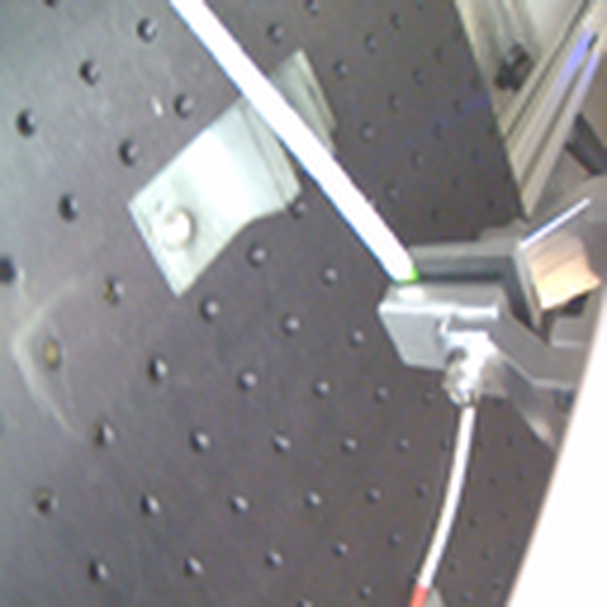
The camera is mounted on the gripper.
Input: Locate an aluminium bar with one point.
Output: (547,97)
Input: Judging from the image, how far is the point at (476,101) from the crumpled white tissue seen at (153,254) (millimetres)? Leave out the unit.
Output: not in the image
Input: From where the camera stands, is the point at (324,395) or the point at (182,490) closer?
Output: point at (182,490)
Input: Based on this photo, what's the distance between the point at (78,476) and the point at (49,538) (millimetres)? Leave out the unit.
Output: 18
